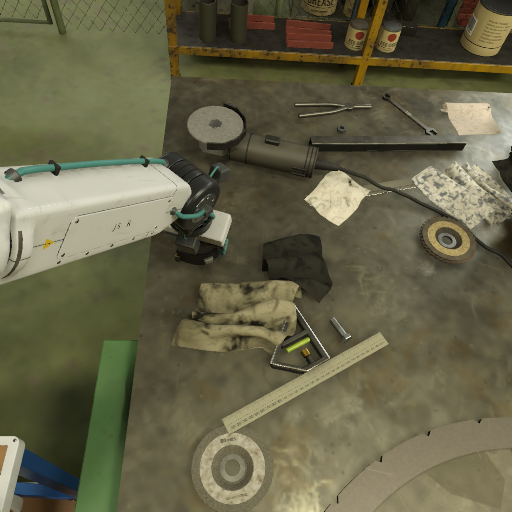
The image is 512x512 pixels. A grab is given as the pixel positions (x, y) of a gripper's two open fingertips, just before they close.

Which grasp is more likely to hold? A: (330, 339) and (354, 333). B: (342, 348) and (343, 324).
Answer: A

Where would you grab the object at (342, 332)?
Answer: [[330, 334], [347, 325]]

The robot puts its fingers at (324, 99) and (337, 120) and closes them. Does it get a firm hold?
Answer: Yes

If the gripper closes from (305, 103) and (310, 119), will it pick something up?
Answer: No

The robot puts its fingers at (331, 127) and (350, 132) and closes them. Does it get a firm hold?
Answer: Yes

